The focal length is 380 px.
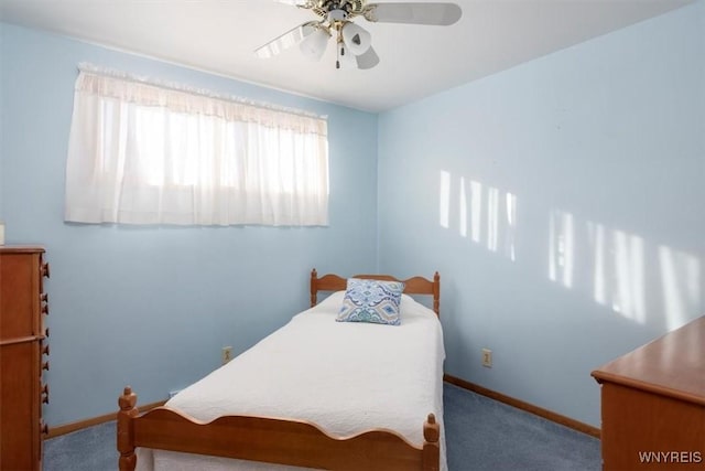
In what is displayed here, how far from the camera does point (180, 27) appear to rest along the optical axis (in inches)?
86.9

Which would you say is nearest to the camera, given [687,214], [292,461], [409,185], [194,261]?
[292,461]

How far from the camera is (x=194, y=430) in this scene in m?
1.31

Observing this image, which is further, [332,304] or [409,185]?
[409,185]

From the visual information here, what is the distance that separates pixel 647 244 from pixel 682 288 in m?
0.28

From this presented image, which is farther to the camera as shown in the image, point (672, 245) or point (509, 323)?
point (509, 323)

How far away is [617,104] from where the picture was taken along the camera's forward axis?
2.26 meters

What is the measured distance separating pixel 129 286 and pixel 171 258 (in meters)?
0.32

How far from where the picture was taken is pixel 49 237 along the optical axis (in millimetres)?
2305

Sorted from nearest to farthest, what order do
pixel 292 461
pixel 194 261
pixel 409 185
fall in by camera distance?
pixel 292 461 < pixel 194 261 < pixel 409 185

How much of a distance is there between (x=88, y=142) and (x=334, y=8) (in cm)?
186

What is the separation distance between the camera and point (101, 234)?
2467mm

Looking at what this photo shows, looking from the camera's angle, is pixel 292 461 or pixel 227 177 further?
pixel 227 177

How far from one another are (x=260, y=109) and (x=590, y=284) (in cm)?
274

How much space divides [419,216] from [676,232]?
186 centimetres

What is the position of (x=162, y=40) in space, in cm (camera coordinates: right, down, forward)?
(-120, -123, 237)

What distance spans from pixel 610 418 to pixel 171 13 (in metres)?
2.67

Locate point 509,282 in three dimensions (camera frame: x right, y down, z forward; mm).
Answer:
(1181, 356, 2828)

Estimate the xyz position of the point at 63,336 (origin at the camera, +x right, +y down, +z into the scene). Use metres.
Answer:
(-1.81, 0.63, 2.36)

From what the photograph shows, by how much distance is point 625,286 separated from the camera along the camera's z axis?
2.24 m

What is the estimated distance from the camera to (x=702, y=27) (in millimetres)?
1962

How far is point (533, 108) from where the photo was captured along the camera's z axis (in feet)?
8.79

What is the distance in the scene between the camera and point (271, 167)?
3.17 m
